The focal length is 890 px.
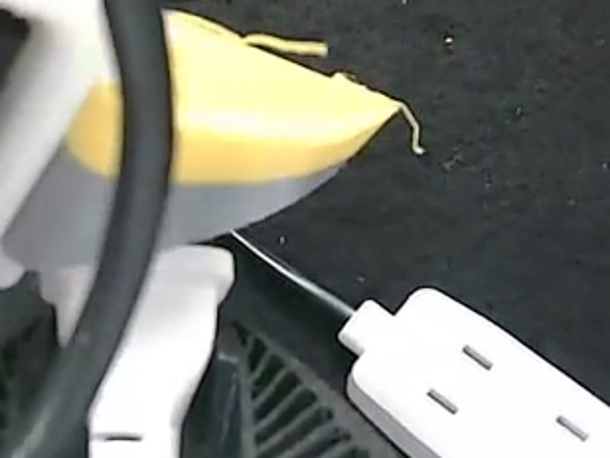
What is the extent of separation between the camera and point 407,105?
0.755 ft

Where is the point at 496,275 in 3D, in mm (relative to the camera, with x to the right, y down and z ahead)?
(44, 11, 216)

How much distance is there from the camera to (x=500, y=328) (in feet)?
0.694

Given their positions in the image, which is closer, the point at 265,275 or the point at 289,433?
the point at 289,433

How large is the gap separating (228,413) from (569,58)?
0.528 ft

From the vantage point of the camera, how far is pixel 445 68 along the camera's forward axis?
23.5cm

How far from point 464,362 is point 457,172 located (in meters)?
0.054

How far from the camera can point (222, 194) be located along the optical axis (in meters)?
0.100

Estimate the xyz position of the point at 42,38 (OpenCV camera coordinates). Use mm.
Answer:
(-21, -15, 70)

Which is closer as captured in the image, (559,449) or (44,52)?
(44,52)

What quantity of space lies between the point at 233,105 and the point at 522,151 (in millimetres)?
142

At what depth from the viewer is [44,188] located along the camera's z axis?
8.0 cm

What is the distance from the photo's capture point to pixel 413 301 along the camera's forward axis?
0.649 ft

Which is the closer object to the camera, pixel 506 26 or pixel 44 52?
pixel 44 52

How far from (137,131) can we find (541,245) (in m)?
0.166

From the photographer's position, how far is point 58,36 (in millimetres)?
71

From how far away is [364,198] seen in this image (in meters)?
0.220
